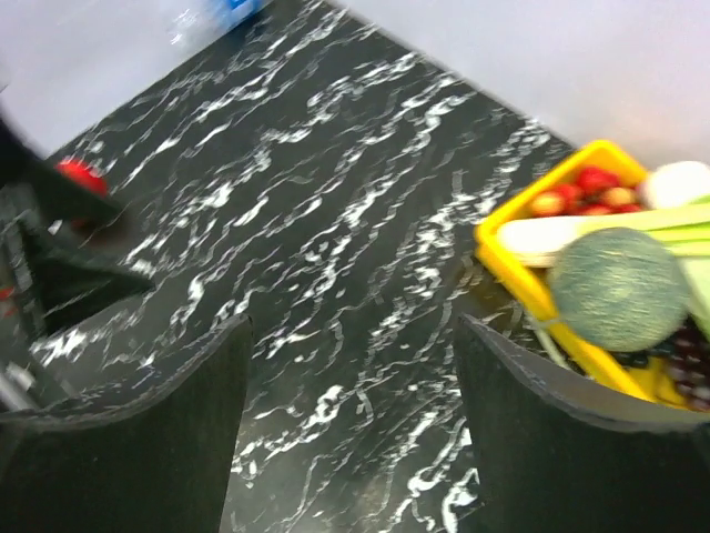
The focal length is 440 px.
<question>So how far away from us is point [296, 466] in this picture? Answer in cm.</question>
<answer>46.4cm</answer>
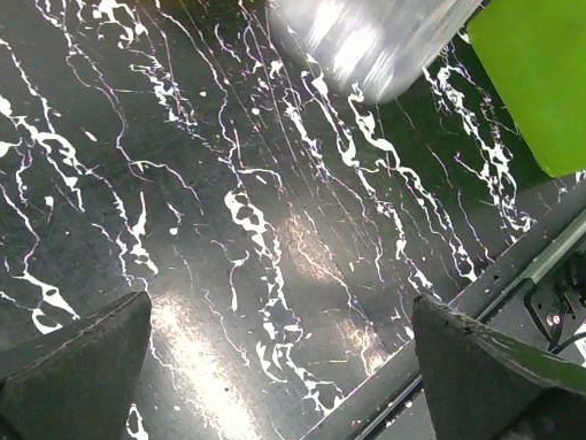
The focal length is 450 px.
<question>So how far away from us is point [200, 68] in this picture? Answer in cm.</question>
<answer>39.8cm</answer>
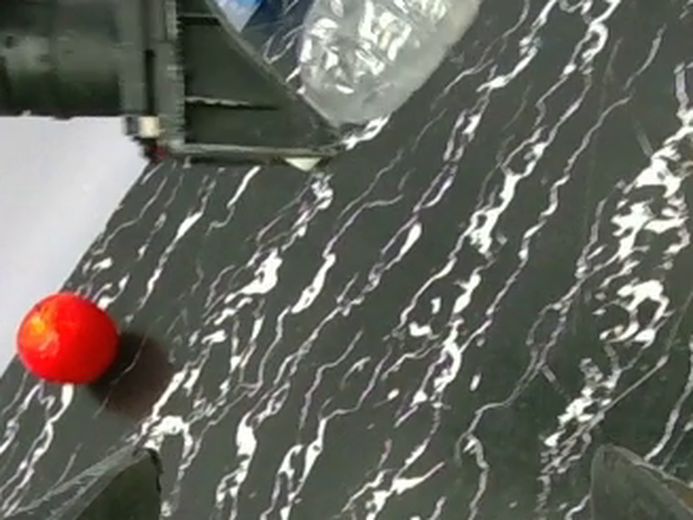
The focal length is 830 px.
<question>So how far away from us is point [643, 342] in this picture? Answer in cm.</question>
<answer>47.4cm</answer>
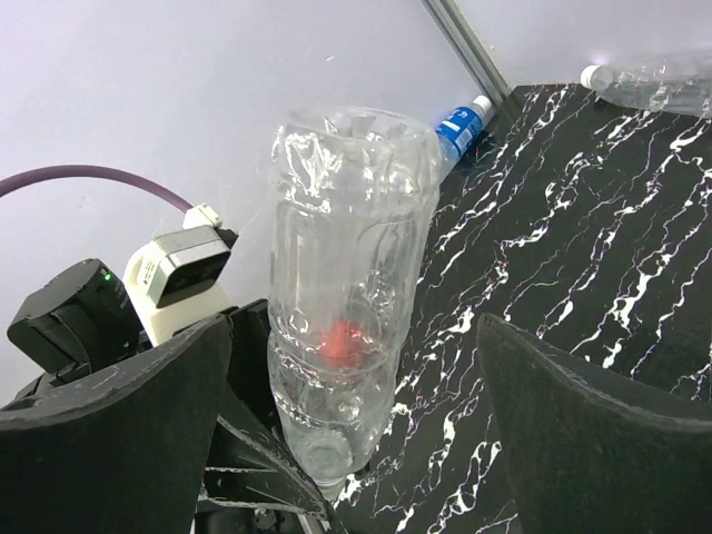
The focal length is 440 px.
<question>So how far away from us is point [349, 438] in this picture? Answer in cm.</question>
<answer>19.5cm</answer>
